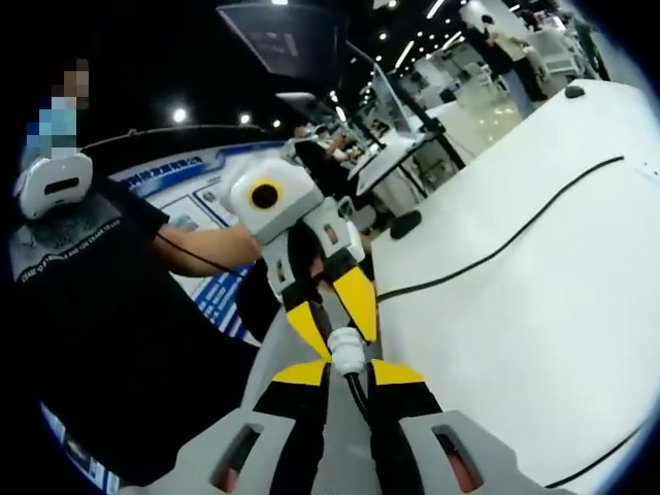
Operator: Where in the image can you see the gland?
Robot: (345, 351)
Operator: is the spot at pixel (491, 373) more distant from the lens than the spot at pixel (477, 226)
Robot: Nope.
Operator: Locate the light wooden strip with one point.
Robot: Not visible.
